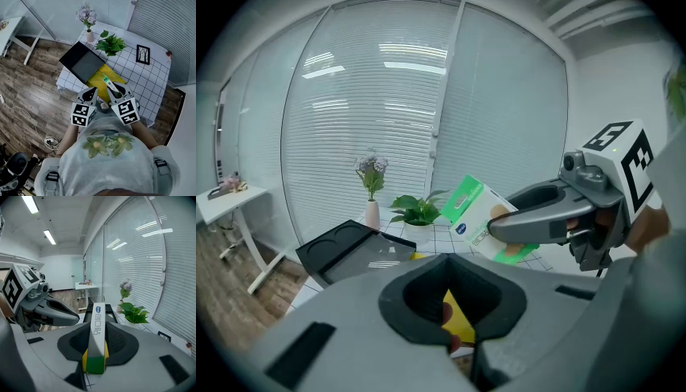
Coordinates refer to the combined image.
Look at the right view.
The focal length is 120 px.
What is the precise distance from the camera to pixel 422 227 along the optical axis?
14.90 inches

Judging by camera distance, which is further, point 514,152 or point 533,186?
point 514,152

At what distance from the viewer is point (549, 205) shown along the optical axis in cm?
9.2

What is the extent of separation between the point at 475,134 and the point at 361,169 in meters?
0.60

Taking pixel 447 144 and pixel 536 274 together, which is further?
pixel 447 144

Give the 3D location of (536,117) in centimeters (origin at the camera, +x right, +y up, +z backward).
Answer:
(67.9, 56.1, -63.1)

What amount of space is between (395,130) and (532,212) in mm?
684

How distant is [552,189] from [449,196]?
2.019ft

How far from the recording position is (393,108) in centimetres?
53.6

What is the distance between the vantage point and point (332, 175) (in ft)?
1.92

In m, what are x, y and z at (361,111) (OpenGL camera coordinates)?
(-0.436, 0.454, -0.514)

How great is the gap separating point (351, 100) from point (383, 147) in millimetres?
350

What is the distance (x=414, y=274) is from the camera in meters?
0.07

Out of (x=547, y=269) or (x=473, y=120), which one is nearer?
(x=547, y=269)

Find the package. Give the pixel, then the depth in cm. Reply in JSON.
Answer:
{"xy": [478, 216], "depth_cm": 12.8}

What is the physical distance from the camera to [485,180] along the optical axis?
2.382ft

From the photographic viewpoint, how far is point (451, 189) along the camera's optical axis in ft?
2.34

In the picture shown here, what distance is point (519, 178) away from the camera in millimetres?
757
